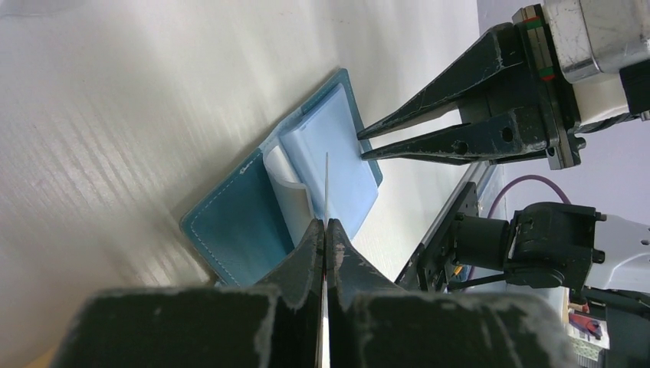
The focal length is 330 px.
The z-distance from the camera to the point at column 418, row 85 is 34.4 cm.
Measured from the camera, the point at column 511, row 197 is 69.1 cm away.
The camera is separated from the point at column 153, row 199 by 14.4 cm.
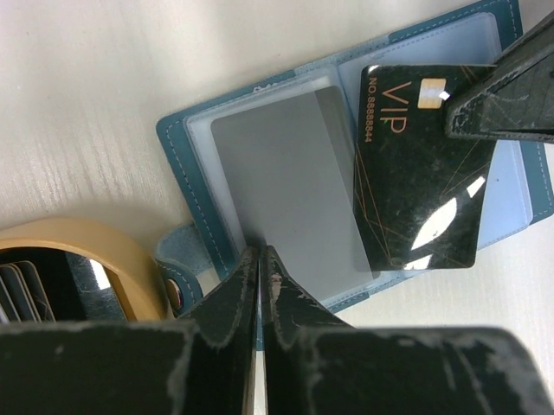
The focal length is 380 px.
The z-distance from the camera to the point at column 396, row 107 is 14.3 cm.
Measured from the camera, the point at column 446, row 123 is 14.3 cm away.
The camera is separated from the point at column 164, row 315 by 11.5 cm.
